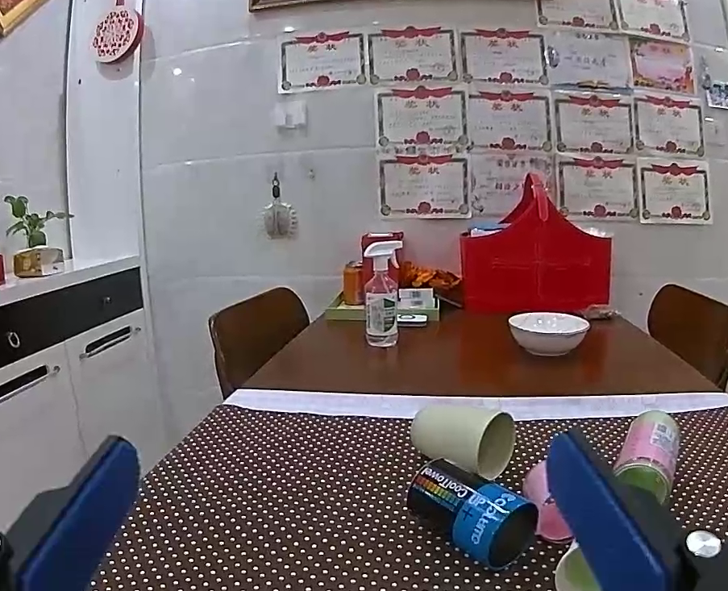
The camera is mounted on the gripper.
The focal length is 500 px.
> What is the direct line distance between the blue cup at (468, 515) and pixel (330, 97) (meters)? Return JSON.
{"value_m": 1.361}
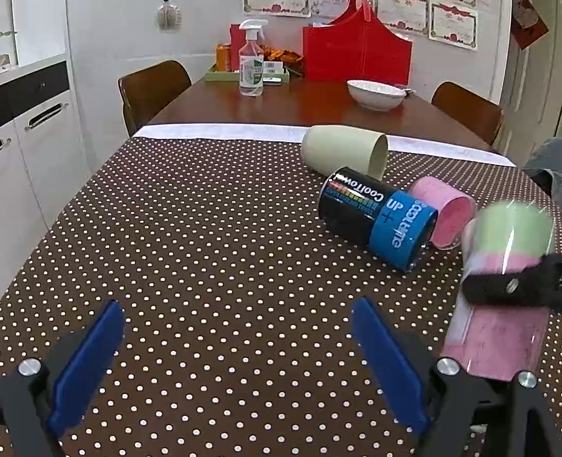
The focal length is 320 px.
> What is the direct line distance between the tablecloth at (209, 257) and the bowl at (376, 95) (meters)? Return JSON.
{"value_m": 0.662}
